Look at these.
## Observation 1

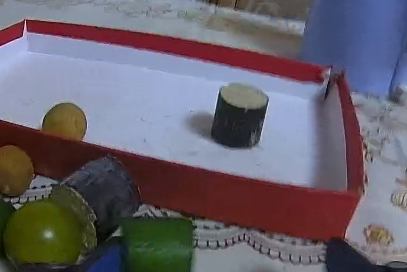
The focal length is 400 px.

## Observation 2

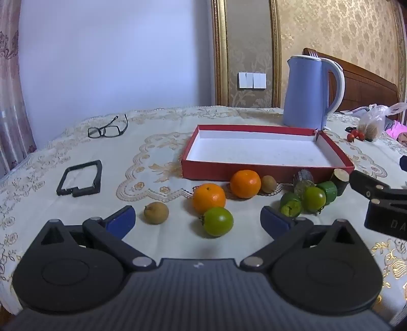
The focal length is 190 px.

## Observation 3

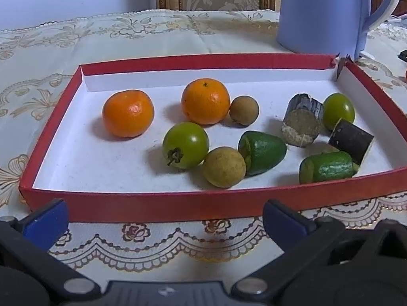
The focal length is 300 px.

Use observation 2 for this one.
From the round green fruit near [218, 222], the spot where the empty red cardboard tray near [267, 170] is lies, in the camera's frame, 83 mm to the right, 50 mm up and 79 mm forward.
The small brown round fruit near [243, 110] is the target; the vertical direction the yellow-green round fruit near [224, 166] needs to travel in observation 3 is up.
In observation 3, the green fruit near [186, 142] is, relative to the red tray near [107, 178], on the right.
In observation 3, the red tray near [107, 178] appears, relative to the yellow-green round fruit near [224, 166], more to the left.
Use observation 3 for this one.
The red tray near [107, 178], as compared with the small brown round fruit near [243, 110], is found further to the left in the image.
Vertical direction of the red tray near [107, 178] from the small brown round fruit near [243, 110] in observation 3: down
